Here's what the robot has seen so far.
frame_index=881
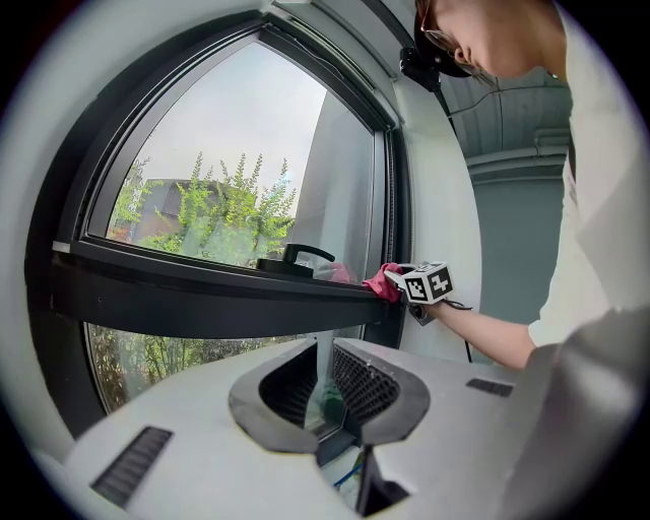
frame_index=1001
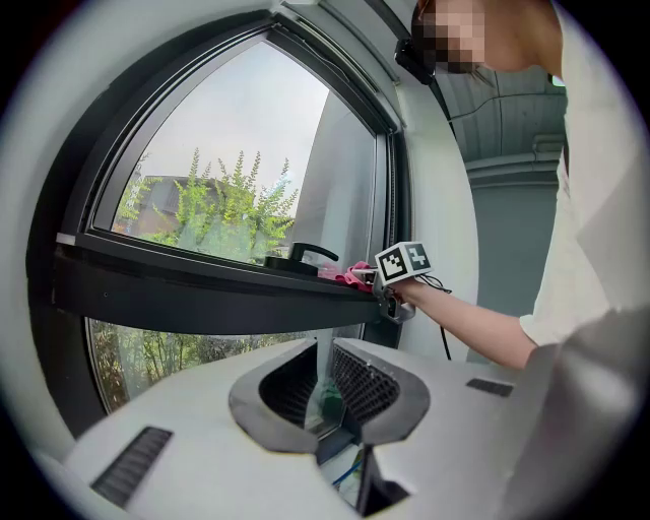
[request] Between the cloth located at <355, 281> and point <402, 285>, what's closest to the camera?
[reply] That would be point <402, 285>.
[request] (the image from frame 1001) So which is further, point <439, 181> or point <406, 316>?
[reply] Farther: point <439, 181>
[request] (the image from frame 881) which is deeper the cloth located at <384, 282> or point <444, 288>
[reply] I think the cloth located at <384, 282>.
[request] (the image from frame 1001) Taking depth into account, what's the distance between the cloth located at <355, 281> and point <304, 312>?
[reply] It comes to 17.6 cm.
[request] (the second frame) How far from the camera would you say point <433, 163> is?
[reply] It's 47.9 cm away.
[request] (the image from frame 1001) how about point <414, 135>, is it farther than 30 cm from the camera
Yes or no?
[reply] Yes.
